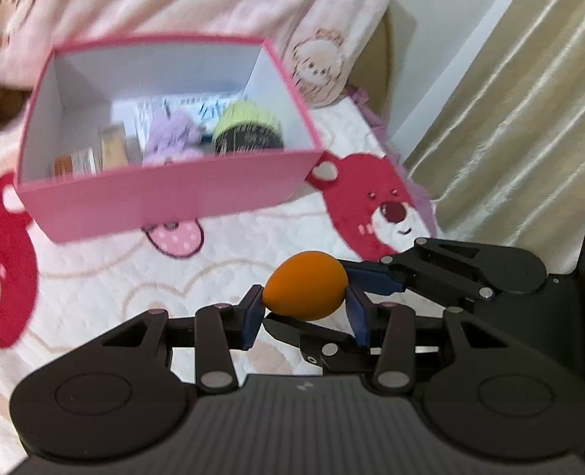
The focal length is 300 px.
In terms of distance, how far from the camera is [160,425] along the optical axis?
0.047 metres

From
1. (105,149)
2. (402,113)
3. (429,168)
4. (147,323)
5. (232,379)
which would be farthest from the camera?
(402,113)

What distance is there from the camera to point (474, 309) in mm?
130

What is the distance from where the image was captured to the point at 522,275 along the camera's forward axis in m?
0.132

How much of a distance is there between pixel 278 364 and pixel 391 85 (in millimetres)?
743

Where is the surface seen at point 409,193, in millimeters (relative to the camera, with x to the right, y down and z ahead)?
(191, -71, 467)

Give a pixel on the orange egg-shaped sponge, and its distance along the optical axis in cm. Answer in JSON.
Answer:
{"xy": [305, 292], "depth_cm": 15.6}

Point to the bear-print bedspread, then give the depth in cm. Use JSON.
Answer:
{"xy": [235, 256], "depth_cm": 31.9}

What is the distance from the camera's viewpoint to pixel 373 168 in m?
0.456

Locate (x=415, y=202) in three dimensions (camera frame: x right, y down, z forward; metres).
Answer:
(0.199, -0.055, 0.460)

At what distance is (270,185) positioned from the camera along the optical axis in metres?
0.312

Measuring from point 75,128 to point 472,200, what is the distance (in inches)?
32.59

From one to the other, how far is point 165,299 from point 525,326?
283 mm

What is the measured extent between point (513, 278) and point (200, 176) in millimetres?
243

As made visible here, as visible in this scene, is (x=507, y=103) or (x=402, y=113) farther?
(x=402, y=113)

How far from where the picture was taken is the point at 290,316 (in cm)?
15.6

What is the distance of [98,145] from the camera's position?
0.302 meters

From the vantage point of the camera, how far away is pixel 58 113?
0.899ft
